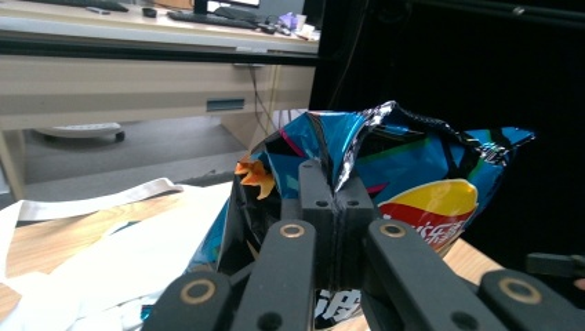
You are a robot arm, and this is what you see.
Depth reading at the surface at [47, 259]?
14.3 in
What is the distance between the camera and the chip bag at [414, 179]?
4.7 in
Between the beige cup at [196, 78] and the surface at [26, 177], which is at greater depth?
I can't spot any beige cup.
